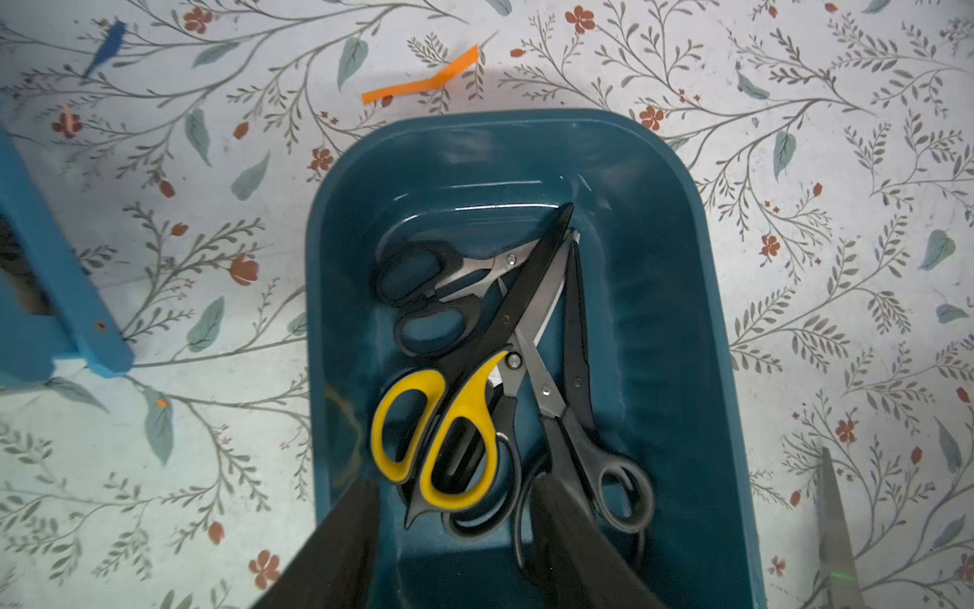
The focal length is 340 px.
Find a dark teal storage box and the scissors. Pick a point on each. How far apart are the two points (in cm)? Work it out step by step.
Dark teal storage box: at (464, 180), depth: about 19.0 cm
Scissors: at (421, 305), depth: about 19.7 cm
Gap in the image plane: about 7.0 cm
Depth gap = 19.7 - 19.0 = 0.7 cm
Straight-line distance = sqrt(gap in the image plane^2 + depth gap^2) = sqrt(7.0^2 + 0.7^2) = 7.0 cm
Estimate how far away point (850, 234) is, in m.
0.209
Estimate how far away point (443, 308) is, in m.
0.195
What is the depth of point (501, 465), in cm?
19.1
